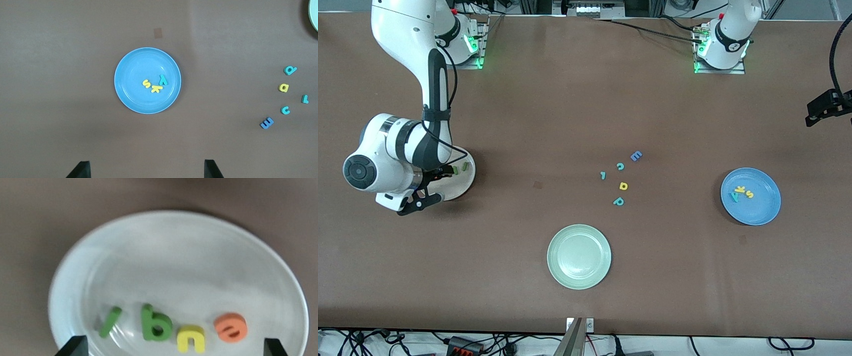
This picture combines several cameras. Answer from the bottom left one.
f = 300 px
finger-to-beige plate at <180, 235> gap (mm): 82
